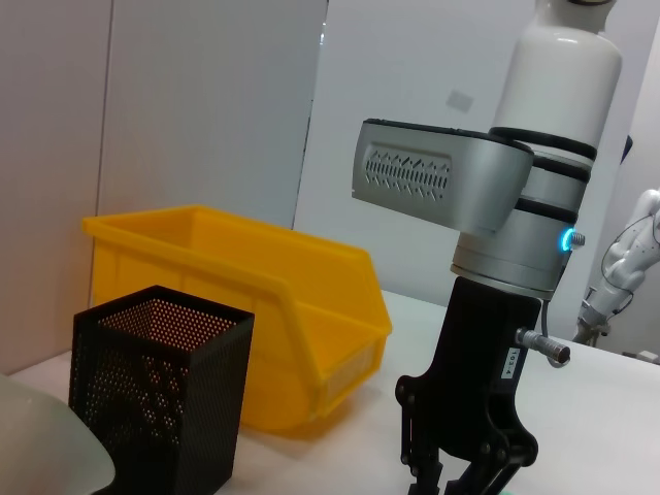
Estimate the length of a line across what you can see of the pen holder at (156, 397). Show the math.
Physical span ≈ 9.7 cm
Edge pixels: (69, 386), (243, 398)
Apparent span = sqrt((243 - 69)^2 + (398 - 386)^2) = 174 px
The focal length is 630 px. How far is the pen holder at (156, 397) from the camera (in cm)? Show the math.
Distance from the camera = focal length * physical span / apparent span = 630 * 9.7 / 174 = 35.1 cm
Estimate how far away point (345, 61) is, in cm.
83.2
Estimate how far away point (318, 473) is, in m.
0.418
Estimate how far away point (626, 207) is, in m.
2.174
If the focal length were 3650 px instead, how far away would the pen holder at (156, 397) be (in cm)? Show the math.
Distance from the camera = focal length * physical span / apparent span = 3650 * 9.7 / 174 = 203.5 cm
